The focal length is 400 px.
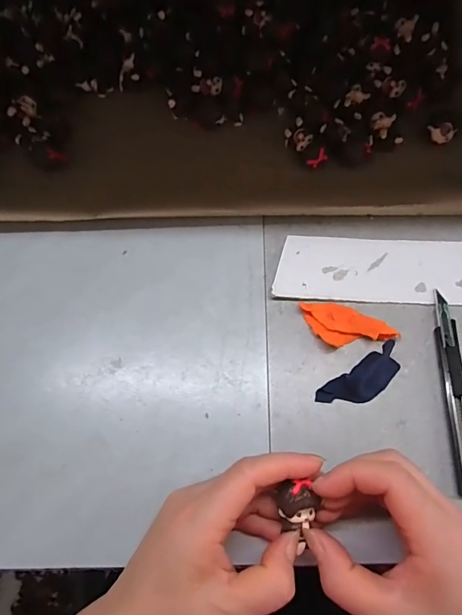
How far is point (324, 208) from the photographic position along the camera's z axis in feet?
1.095

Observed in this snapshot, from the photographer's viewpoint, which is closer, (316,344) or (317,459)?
(317,459)

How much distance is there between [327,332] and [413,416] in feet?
0.276

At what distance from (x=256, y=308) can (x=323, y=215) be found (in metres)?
0.098

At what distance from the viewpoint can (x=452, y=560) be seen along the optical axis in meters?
0.180

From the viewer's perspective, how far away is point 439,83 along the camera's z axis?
345 millimetres

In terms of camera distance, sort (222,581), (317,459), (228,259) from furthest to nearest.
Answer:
(228,259)
(317,459)
(222,581)

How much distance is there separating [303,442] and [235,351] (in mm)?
82

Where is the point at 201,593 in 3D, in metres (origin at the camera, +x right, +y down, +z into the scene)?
(-0.015, 0.142, 0.189)

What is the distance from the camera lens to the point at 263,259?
0.328 m

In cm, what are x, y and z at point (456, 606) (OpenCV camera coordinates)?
(10.8, 14.4, 17.7)

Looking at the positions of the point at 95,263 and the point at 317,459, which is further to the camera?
the point at 95,263

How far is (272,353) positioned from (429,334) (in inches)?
4.69

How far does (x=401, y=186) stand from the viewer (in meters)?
0.341

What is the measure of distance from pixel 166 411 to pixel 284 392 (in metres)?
0.086

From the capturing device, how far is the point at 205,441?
27.5cm

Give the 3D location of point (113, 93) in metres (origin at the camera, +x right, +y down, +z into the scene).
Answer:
(-0.103, -0.190, 0.385)

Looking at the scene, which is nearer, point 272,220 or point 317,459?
point 317,459

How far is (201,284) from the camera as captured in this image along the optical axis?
0.323 metres

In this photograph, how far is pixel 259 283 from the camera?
320 millimetres

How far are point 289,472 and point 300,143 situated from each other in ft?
0.831

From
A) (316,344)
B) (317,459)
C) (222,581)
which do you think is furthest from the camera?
(316,344)

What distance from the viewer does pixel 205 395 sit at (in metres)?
0.288
